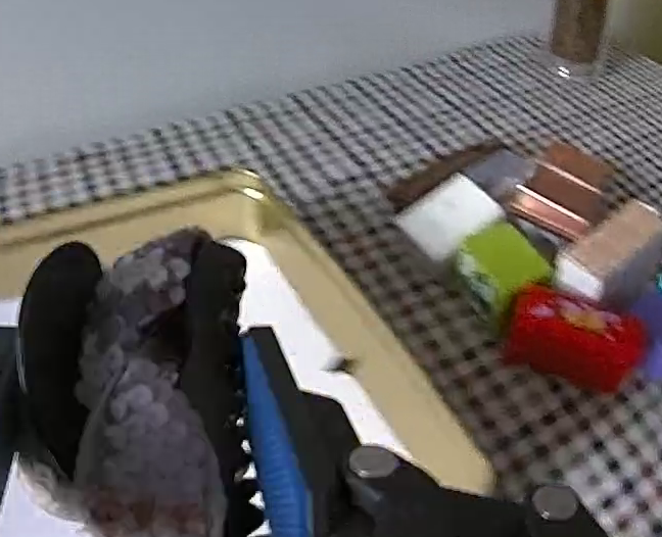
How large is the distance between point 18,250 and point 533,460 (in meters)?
0.245

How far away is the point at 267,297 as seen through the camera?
0.283 metres

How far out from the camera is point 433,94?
1.550 ft

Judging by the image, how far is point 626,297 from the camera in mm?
304

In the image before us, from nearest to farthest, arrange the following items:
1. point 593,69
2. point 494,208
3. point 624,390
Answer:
point 624,390, point 494,208, point 593,69

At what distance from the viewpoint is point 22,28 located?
32.3 centimetres

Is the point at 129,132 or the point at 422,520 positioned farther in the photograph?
the point at 129,132

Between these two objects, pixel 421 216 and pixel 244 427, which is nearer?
pixel 244 427

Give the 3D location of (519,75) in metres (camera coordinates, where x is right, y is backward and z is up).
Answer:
(0.173, -0.513, 0.158)

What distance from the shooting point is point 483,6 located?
0.527 metres

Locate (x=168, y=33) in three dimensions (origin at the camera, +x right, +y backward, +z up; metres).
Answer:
(-0.103, -0.379, 0.155)

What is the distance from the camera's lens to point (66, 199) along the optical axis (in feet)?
1.132

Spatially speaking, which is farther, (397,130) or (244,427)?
(397,130)

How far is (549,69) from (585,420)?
0.373 metres

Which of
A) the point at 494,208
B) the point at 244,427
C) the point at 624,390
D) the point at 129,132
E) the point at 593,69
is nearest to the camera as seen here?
the point at 244,427

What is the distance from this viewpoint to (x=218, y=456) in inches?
3.49

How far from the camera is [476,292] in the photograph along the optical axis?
0.296 metres

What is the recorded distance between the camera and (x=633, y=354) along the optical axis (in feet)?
0.823

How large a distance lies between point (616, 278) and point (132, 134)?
319 mm

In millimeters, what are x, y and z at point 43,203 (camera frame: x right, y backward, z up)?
(-169, -339, 37)

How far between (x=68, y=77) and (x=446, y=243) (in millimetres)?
253

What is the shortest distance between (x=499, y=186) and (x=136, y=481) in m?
0.287
